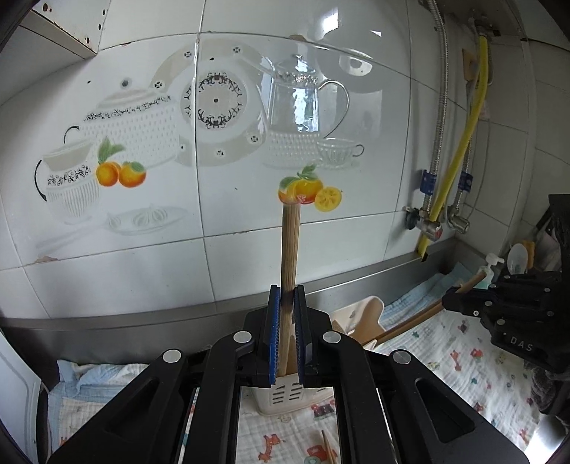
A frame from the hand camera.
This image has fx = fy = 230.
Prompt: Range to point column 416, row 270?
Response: 468 mm.

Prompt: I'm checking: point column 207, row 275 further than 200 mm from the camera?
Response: Yes.

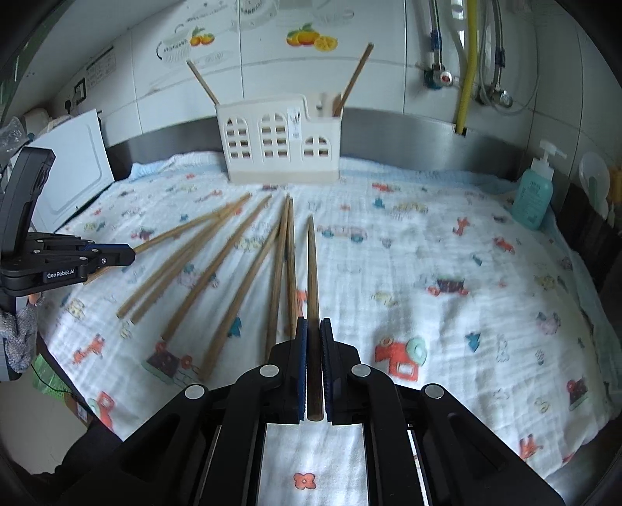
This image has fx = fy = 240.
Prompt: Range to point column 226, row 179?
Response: 400 mm.

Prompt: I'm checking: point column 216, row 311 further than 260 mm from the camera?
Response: No.

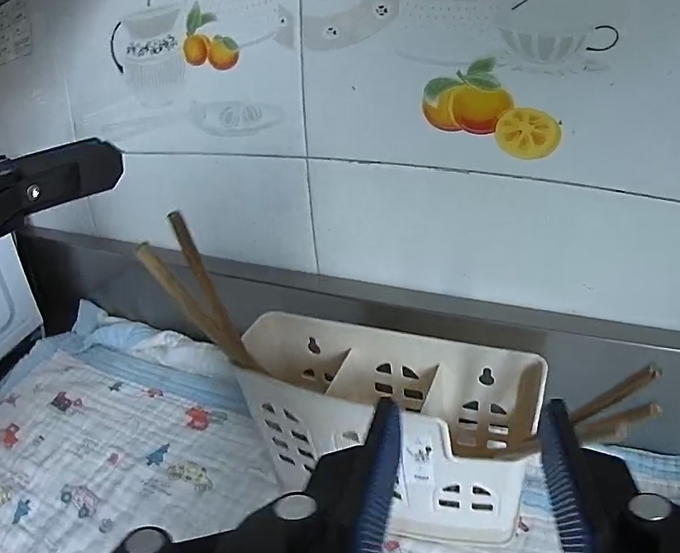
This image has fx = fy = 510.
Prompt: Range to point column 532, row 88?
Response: 306 mm.

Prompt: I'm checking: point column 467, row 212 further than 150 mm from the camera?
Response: Yes.

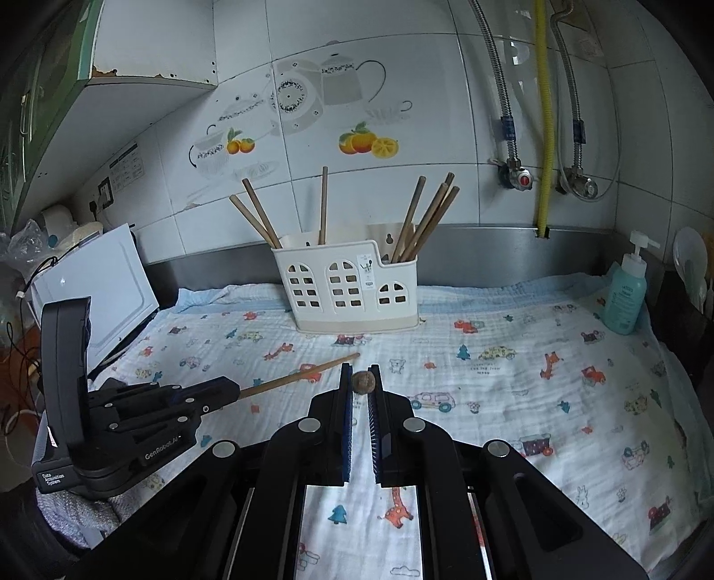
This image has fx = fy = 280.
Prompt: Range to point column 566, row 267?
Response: 412 mm.

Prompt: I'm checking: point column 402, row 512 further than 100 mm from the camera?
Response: Yes.

